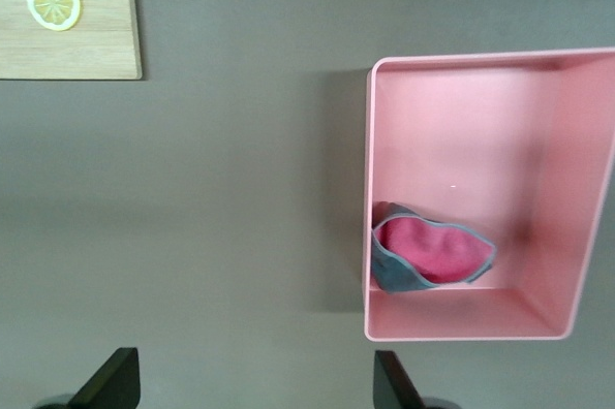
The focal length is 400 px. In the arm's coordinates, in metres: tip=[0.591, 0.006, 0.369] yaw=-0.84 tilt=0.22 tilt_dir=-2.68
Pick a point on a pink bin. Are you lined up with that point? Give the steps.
Pink bin: at (369, 171)
Going straight down, the gripper lands at: (292, 167)
Error right in the image ≈ 0.084 m
Error up in the image ≈ 0.016 m
Image right, in the arm's axes = (cos(yaw), sin(yaw)) = (cos(-0.84), sin(-0.84)) = (0.667, -0.745)
Image up, in the arm's axes = (-sin(yaw), cos(yaw)) = (0.745, 0.667)
Move = error right × image right + error up × image up = 0.084 × (0.667, -0.745) + 0.016 × (0.745, 0.667) = (0.068, -0.052) m
Goal = tip + move = (0.591, 0.006) + (0.068, -0.052) = (0.659, -0.046) m
Length of the move = √(0.068² + (-0.052)²) = 0.086 m
Lined up (within 0.02 m)? 0.086 ≥ 0.02, so no
